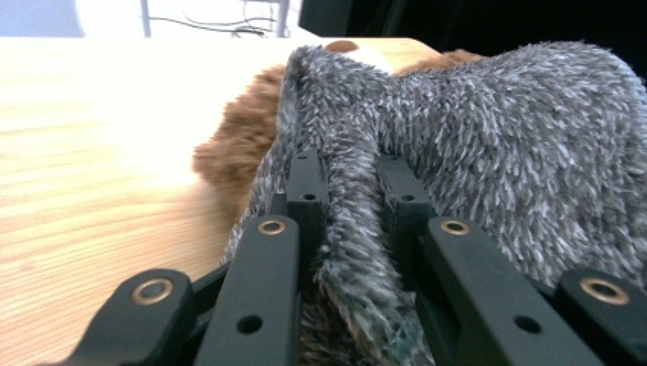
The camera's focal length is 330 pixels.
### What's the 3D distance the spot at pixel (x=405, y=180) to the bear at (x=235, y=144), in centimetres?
13.5 centimetres

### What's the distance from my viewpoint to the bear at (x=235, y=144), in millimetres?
202 millimetres

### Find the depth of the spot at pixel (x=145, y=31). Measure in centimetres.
170.2 centimetres

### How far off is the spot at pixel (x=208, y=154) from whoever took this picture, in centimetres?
21.2 centimetres

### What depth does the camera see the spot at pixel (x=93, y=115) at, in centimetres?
27.6 centimetres

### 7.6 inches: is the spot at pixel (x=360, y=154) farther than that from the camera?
No

